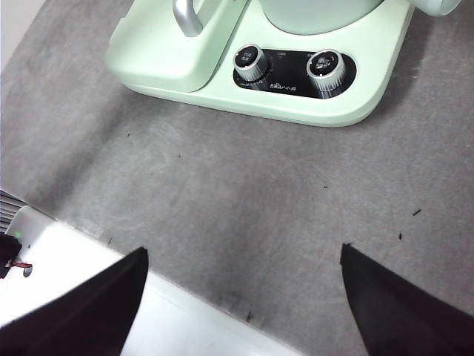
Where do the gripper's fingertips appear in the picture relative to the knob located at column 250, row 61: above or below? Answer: below
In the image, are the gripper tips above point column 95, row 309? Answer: yes
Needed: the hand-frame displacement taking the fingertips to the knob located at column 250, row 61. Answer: 8 mm right, 58 mm up, 263 mm forward
